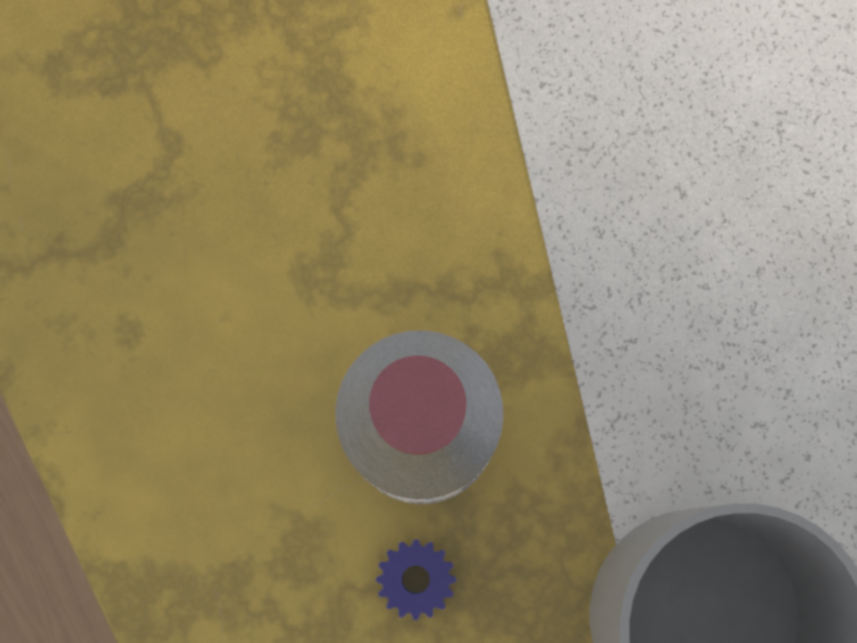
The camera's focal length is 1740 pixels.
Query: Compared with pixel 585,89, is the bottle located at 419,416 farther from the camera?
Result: No
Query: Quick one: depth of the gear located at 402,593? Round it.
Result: 64 cm
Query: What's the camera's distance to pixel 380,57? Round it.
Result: 69 cm
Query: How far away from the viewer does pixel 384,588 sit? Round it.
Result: 64 cm
